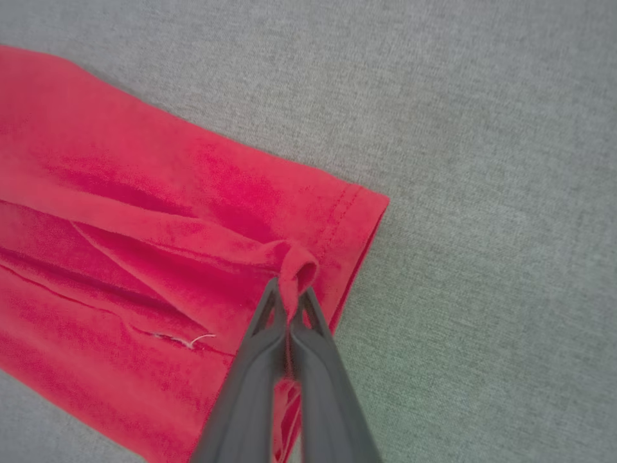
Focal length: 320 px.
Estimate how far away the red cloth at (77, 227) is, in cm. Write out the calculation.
Real size ≈ 15.4 cm
Opposite edges: (14, 376), (133, 97)
Size in the image = √((133 − 14)² + (376 − 97)²) = 303 px
Depth = focal length × real size / size in the image = 320 × 15.4 / 303 = 16.3 cm
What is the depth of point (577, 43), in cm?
13.9
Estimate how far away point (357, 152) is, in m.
0.143
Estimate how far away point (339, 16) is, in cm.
15.5
